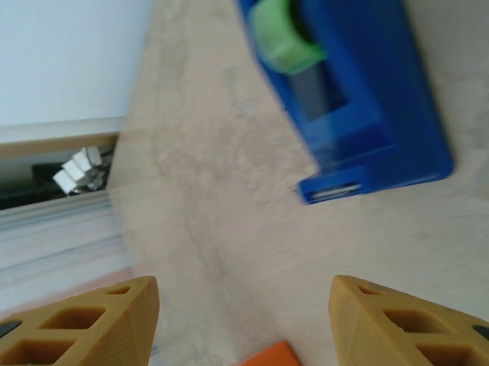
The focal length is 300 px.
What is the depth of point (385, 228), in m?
0.20
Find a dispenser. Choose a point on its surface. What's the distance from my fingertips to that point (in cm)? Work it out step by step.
Where the fingertips would meet: at (244, 289), depth ≈ 9.4 cm
Dispenser: at (359, 99), depth ≈ 13.9 cm
Forward = object depth − fingertip depth = 13.9 − 9.4 = 4.5 cm
Right of the fingertips ≈ 5.3 cm
Down from the fingertips ≈ -7.2 cm
Straight-line distance = √(forward² + right² + down²) = √(4.5² + 5.3² + (-7.2)²) = 10.0 cm
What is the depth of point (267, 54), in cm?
14.7
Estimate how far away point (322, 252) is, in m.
0.25
